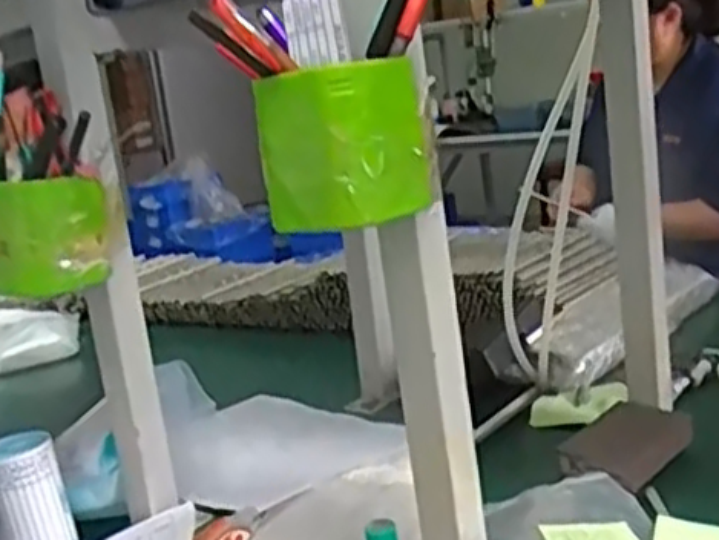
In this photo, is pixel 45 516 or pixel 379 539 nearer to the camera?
pixel 379 539

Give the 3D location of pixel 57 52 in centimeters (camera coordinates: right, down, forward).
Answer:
(-22.7, -16.3, 73.4)

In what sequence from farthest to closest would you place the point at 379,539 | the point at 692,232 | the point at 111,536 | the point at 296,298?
the point at 692,232 > the point at 296,298 > the point at 111,536 > the point at 379,539

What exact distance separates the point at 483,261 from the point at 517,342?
0.904 feet

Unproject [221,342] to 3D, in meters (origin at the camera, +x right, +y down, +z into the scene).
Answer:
(-0.230, 0.122, 1.628)

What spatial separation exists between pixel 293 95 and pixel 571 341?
0.68 metres

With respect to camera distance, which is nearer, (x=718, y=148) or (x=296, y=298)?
(x=296, y=298)

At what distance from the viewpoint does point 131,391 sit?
78.7 centimetres

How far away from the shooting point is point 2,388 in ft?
4.93

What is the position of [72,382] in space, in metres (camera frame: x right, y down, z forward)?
(-0.454, 0.179, 1.548)

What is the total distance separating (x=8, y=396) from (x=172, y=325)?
28.9 centimetres

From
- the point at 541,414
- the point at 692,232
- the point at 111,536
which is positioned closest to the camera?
the point at 111,536

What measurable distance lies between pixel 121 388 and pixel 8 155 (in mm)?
213

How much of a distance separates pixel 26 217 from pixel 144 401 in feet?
0.61

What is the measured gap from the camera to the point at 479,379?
973 millimetres

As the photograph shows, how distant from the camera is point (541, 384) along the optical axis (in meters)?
1.03

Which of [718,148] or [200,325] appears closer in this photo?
[200,325]

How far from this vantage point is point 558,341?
1100mm

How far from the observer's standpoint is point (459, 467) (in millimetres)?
610

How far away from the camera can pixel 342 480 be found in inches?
32.73

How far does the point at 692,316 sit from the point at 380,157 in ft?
2.78

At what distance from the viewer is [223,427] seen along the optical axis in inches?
41.46

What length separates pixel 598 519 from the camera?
0.69 m
